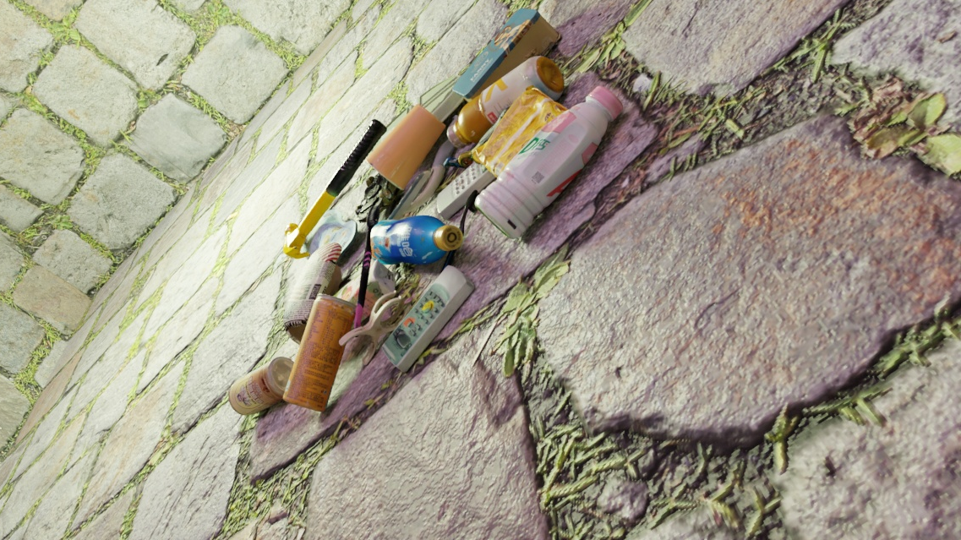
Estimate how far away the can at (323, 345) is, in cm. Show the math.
Opposite edges: (338, 298), (303, 407)
True size ≈ 15.1 cm
Size in pixels = √((338 - 303)² + (407 - 298)²) = 114 px
Focal length ≈ 780 px
Depth = focal length · true size / size in pixels = 780 · 15.1 / 114 = 103.3 cm
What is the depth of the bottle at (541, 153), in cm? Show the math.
Opposite edges: (613, 92), (492, 224)
True size ≈ 20.4 cm
Size in pixels = √((613 - 492)² + (224 - 92)²) = 179 px
Depth = focal length · true size / size in pixels = 780 · 20.4 / 179 = 88.9 cm
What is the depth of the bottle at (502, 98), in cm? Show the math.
Opposite edges: (446, 132), (560, 71)
True size ≈ 18.3 cm
Size in pixels = √((560 - 446)² + (132 - 71)²) = 129 px
Depth = focal length · true size / size in pixels = 780 · 18.3 / 129 = 110.7 cm
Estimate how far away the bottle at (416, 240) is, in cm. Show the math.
Opposite edges: (371, 245), (462, 234)
True size ≈ 12.0 cm
Size in pixels = √((462 - 371)² + (245 - 234)²) = 92 px
Depth = focal length · true size / size in pixels = 780 · 12.0 / 92 = 101.7 cm
